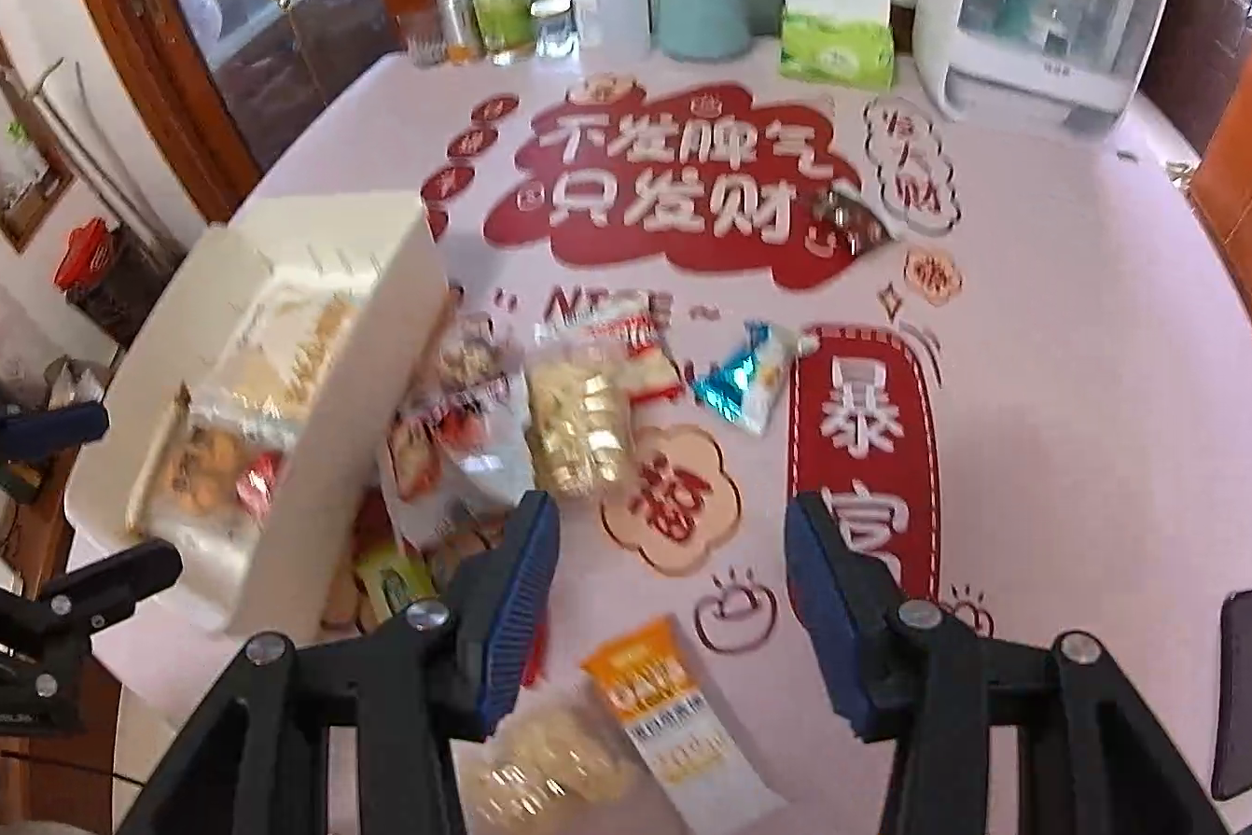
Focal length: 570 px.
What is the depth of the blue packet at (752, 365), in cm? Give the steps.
Real span ≈ 6.6 cm
Edge pixels: (721, 419), (776, 326)
Apparent span = √((776 − 721)² + (419 − 326)²) = 108 px
Distance = focal length × real span / apparent span = 570 × 6.6 / 108 = 34.8 cm
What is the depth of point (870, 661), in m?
0.07
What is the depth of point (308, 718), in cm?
5.6
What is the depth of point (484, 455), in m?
0.29
